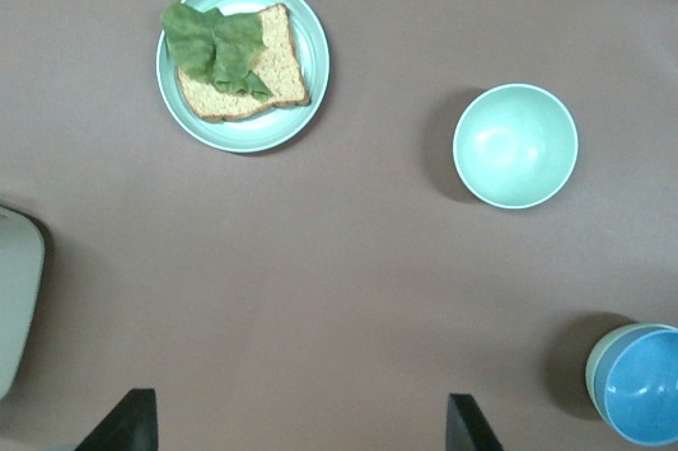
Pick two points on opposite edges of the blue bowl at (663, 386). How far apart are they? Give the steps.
True span ≈ 13.8 cm
Opposite edges: (651, 324), (651, 445)
Span in the image = 445 − 324 = 121 px
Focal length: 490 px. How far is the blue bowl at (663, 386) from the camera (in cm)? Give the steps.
Distance = focal length × true span / span in the image = 490 × 13.8 / 121 = 55.9 cm
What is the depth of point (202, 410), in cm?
62.0
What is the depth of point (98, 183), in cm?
60.2
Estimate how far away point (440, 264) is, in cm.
59.7
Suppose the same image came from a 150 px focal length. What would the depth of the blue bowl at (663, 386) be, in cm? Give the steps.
Distance = focal length × true span / span in the image = 150 × 13.8 / 121 = 17.1 cm
